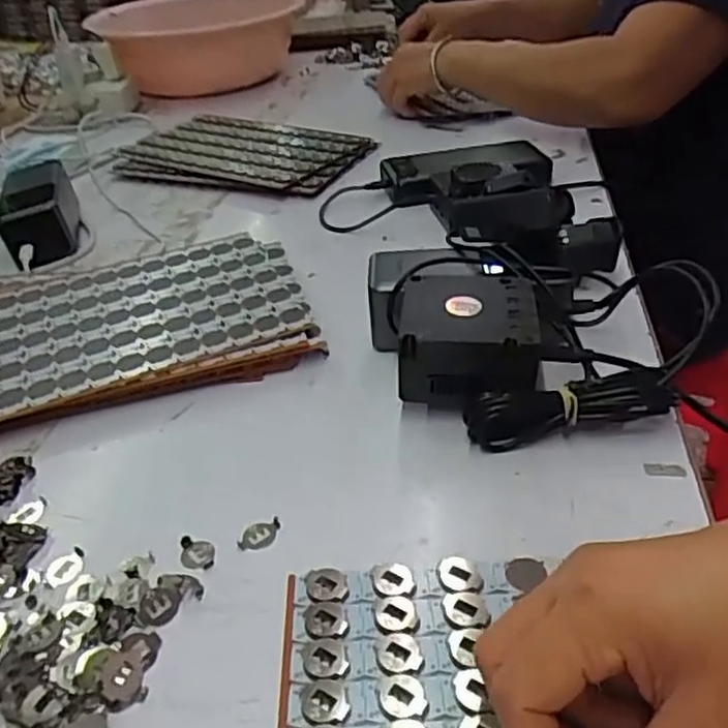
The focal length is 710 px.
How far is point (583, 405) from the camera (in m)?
0.375
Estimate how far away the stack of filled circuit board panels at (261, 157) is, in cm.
80.9
